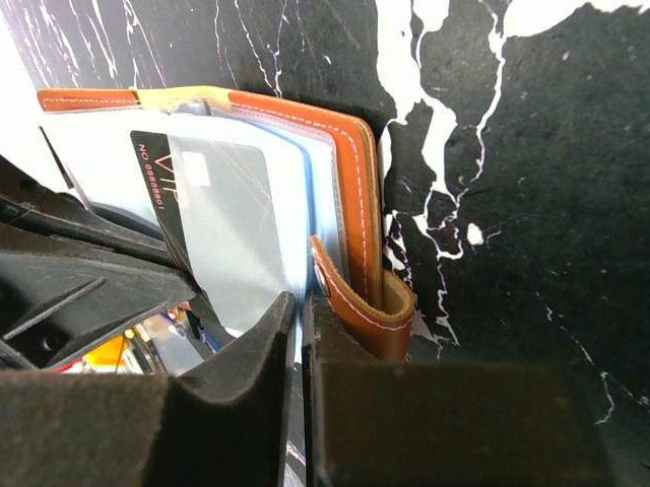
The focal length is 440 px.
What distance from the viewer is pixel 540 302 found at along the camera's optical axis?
8.4cm

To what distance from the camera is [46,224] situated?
0.573 feet

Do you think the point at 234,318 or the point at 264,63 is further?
the point at 234,318

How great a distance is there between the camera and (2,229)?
0.16 metres

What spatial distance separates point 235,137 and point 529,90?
7.9 cm

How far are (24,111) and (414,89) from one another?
639mm

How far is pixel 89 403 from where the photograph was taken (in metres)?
0.03

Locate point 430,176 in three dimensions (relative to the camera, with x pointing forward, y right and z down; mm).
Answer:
(92, 22, -14)

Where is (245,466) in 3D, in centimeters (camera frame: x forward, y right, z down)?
(6.2, -1.1, 3.2)

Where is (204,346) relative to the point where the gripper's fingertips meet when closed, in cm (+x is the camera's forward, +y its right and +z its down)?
(24.3, -9.9, 7.3)

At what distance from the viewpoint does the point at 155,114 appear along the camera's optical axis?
5.54 inches

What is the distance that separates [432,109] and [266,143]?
0.05 meters

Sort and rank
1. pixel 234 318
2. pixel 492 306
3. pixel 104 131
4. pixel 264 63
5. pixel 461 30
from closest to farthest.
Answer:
pixel 461 30 < pixel 492 306 < pixel 264 63 < pixel 104 131 < pixel 234 318

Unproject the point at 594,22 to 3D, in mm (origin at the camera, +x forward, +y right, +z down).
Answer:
(58, 35, -29)

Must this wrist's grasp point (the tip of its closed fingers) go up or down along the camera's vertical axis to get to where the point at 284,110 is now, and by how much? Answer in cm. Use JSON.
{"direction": "up", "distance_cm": 5.3}

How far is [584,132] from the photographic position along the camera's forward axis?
6.5 cm

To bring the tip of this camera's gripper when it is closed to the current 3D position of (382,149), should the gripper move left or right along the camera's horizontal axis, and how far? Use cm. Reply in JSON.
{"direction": "right", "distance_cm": 2.2}

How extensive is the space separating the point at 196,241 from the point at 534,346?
115 mm

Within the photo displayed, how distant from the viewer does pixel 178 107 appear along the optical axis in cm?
14.2

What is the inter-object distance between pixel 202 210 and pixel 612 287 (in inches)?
4.65

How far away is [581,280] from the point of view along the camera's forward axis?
2.96 inches

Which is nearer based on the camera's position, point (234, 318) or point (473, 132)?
point (473, 132)

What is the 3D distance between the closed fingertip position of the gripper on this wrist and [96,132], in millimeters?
93

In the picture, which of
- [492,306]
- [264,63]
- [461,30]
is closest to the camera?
[461,30]

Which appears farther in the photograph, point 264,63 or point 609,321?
point 264,63

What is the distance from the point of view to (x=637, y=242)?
0.07m
